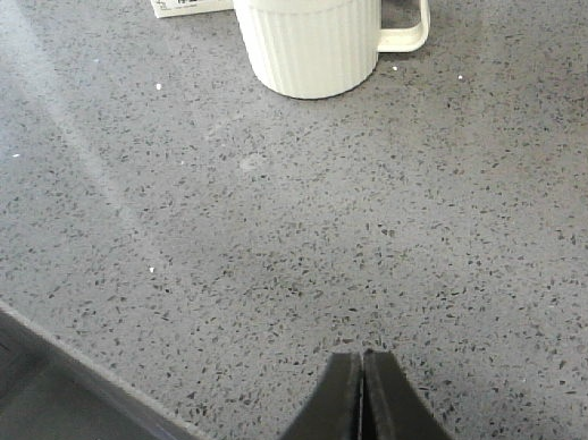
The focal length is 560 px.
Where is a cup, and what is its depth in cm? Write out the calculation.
Location: (311, 48)
Opposite edges: (246, 49), (416, 49)
Apparent size = 416 - 246 = 170 px
Actual size ≈ 9.2 cm
Distance = focal length * actual size / apparent size = 560 * 9.2 / 170 = 30.3 cm
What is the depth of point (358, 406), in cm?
9.1
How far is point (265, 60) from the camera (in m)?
0.30
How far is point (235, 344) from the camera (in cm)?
23.2
